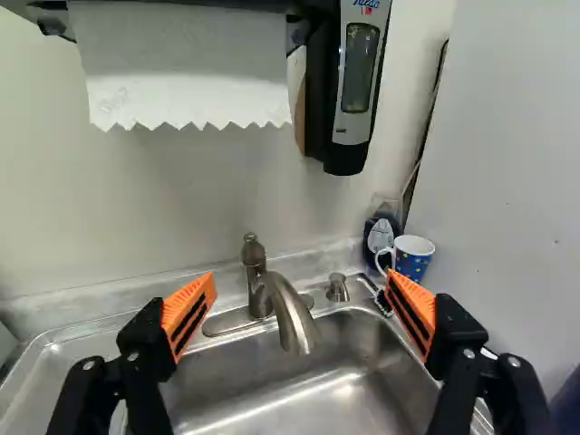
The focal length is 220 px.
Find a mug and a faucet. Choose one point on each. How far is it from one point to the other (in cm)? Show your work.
Mug: at (411, 254), depth: about 48.2 cm
Faucet: at (273, 294), depth: about 30.5 cm
Difference in the image plane: about 29.0 cm
Depth difference = 48.2 - 30.5 = 17.7 cm
Distance = sqrt(difference in the image plane^2 + depth difference^2) = sqrt(29.0^2 + 17.7^2) = 34.0 cm
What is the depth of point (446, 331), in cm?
10.9
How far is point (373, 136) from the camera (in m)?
0.513
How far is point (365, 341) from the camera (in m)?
0.535
